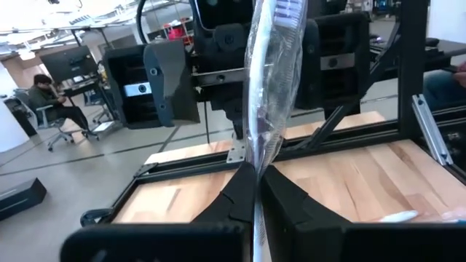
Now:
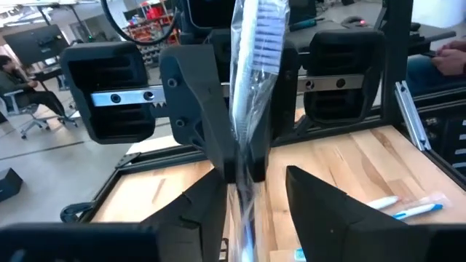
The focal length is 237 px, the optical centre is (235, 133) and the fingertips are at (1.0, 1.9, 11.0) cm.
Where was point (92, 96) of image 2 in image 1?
[124, 87]
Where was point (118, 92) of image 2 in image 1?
[144, 83]
